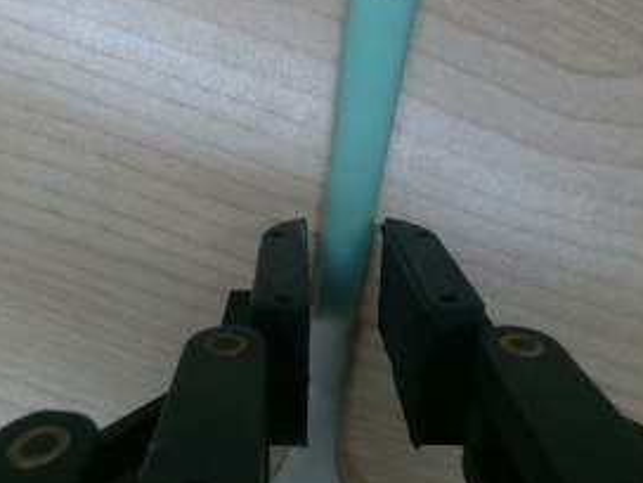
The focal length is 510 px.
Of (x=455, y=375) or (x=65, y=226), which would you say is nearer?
(x=455, y=375)

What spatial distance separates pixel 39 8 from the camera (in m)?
0.105

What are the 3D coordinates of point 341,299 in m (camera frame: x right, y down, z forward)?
(0.004, 0.011, 0.096)

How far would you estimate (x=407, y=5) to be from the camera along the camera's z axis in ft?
0.341

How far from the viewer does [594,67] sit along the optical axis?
0.113 m

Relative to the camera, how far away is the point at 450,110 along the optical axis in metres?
0.112

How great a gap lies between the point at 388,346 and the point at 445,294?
0.020m

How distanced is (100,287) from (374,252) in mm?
61

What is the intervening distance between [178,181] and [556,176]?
0.273ft

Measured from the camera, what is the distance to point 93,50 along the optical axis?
0.107 m

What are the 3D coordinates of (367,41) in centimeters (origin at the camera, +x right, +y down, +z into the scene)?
(0.9, -4.1, 10.4)

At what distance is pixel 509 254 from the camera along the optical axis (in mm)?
116

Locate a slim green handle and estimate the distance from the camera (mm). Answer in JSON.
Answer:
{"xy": [372, 124], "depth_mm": 107}

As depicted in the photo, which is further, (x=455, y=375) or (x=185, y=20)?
(x=185, y=20)

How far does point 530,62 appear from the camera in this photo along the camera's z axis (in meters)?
0.112

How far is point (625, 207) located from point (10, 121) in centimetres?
13.7

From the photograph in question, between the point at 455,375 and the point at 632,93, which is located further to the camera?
the point at 632,93

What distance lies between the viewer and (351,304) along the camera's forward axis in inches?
3.79
